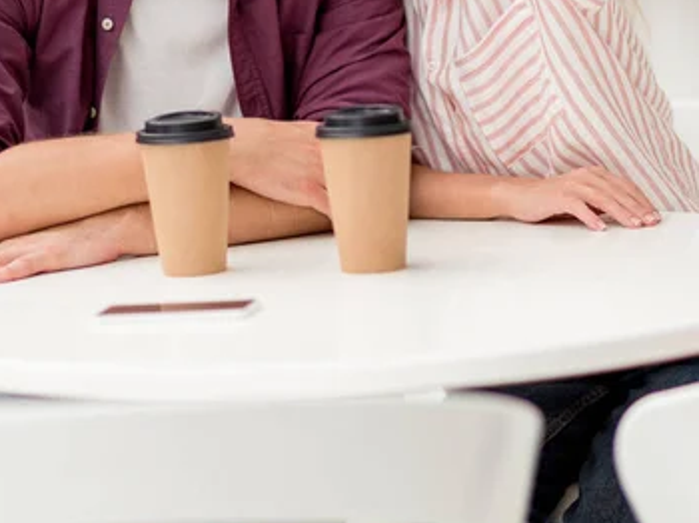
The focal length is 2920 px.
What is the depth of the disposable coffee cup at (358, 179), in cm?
276.2
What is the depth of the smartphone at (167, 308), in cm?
266.4
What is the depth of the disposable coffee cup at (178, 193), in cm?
279.5
